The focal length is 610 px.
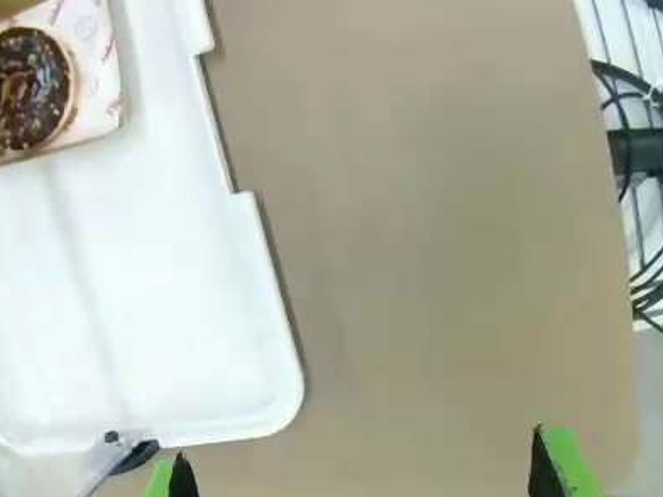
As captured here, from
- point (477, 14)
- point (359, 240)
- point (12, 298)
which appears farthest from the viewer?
point (12, 298)

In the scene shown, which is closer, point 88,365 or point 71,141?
point 71,141

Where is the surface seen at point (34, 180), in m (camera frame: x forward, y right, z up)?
(0.444, -0.234, 0.056)

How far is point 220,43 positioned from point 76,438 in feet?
1.129

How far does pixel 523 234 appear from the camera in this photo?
1.362 ft

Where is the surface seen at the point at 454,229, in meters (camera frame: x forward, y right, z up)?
(0.420, 0.085, 0.014)

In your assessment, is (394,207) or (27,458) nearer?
(394,207)

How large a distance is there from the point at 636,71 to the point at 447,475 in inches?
15.71

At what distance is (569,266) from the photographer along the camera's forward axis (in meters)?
0.416

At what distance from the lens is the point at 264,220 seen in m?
0.433

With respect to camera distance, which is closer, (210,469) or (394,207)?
(394,207)

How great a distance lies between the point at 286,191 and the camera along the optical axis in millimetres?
427

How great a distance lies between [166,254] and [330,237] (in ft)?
0.396

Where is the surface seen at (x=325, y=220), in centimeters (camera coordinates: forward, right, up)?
(42.9, -0.4, 2.0)

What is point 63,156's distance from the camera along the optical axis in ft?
1.427

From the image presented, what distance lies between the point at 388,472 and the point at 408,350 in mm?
107

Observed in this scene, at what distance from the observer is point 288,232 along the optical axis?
43.4 centimetres

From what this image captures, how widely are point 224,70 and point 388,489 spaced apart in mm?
348

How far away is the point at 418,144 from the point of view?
41.0 cm

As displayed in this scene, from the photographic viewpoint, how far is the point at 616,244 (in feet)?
1.339

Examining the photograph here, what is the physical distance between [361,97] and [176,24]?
0.137 metres

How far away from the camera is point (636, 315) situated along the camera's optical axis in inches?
20.68

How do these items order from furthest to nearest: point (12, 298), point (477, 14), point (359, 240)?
point (12, 298) > point (359, 240) > point (477, 14)
